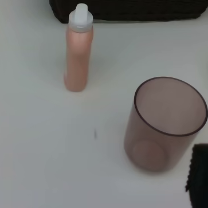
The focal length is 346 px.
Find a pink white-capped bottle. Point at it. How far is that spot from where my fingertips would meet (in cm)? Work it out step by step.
Where the fingertips would meet: at (75, 158), depth ≈ 12.4 cm
Pink white-capped bottle: at (78, 49), depth ≈ 41.0 cm
Forward = object depth − fingertip depth = 41.0 − 12.4 = 28.6 cm
Right of the fingertips ≈ 1.2 cm
Down from the fingertips ≈ -5.9 cm
Total distance = √(forward² + right² + down²) = √(28.6² + 1.2² + (-5.9)²) = 29.2 cm
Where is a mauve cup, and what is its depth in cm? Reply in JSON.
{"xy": [165, 124], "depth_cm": 40.1}
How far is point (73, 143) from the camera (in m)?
0.423
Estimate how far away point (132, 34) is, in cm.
54.5
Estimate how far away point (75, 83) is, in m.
0.458
